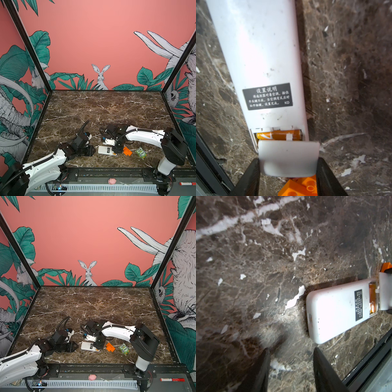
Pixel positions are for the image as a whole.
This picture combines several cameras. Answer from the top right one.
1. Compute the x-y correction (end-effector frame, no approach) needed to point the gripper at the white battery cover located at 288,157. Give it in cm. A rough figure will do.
0 cm right; 1 cm up
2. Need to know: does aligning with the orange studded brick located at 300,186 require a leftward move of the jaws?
nope
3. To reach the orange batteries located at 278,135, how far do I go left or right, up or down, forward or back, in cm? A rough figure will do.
1 cm left; 2 cm up; 1 cm forward
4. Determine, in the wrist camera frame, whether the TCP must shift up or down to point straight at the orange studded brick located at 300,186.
down
